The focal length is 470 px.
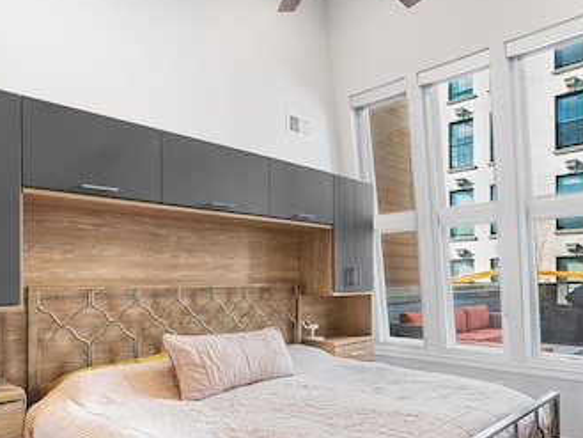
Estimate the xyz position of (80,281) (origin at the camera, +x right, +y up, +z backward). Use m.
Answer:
(-1.24, -0.40, -2.98)

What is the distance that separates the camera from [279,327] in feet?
12.9

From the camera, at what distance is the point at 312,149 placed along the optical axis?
4.50m

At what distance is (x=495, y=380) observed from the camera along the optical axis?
139 inches

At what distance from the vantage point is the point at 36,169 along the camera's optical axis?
8.38 ft

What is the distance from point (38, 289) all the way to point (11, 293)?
1.29ft

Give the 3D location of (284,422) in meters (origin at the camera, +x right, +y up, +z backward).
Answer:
(-0.03, -0.91, -2.02)

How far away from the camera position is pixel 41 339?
278 centimetres

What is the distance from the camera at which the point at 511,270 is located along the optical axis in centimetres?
350

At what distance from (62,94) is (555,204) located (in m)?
3.37

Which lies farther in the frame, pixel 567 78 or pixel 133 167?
pixel 567 78

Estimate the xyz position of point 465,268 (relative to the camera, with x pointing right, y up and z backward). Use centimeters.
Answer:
(154, -44, -397)

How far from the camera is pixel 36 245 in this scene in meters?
2.86

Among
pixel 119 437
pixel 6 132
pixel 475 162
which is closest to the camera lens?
pixel 119 437

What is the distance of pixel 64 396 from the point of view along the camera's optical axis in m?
2.42

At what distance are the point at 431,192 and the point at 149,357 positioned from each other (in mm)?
2632

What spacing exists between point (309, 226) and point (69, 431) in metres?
2.30

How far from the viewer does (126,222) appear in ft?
10.5

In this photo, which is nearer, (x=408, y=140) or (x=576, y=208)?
(x=576, y=208)

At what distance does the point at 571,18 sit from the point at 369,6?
5.89 feet

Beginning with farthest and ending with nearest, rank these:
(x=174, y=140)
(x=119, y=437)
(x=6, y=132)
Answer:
(x=174, y=140) > (x=6, y=132) > (x=119, y=437)

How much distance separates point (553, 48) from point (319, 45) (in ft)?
6.97

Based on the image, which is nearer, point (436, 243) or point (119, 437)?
point (119, 437)
